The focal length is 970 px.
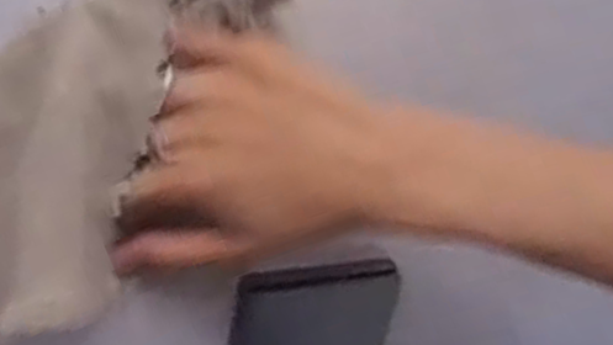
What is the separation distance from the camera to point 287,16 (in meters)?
0.402

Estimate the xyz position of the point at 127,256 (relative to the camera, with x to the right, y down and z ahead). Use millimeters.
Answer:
(-78, 37, 421)

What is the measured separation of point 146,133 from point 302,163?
2.52 inches

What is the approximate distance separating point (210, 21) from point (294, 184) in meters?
0.073

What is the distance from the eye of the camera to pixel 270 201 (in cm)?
39.8

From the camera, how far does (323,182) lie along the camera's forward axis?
392 millimetres

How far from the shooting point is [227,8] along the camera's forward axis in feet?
1.246

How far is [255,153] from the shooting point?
0.393m

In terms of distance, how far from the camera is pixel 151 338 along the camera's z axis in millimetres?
474

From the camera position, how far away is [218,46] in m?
0.385

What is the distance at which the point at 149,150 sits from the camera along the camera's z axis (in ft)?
1.286

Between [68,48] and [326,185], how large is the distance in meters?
0.115

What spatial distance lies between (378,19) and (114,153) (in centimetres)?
12.7

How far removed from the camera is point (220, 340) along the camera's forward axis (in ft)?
1.644

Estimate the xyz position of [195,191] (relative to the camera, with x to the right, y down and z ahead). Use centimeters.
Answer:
(-4.6, 0.8, 39.9)

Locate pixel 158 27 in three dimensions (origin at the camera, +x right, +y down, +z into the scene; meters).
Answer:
(-0.057, -0.056, 0.371)

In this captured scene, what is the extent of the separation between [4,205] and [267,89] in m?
0.113
